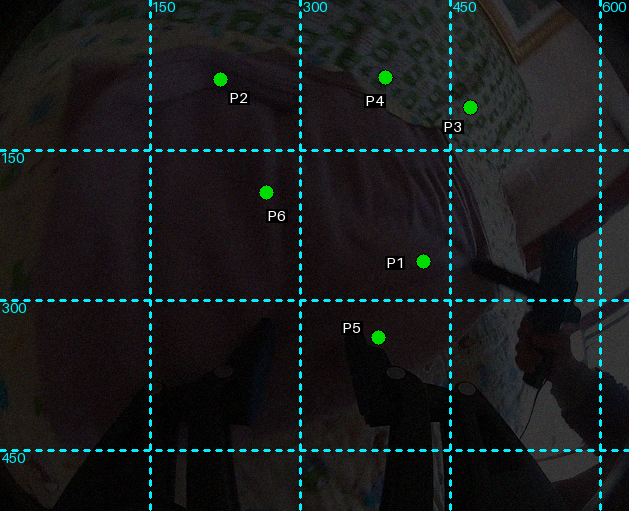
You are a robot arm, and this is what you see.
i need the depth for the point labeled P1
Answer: It's about 8.2 inches away.
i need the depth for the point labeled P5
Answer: About 6.0 inches from the camera.
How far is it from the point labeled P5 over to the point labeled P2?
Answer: They're about 8.5 inches apart.
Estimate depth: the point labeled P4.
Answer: About 11.7 inches from the camera.
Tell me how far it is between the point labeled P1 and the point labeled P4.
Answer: They're about 12.6 inches apart.
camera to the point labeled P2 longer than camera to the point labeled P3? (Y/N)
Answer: N.
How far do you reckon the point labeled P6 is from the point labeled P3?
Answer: Best guess: 22.3 inches.
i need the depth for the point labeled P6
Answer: Somewhere near 5.4 inches.
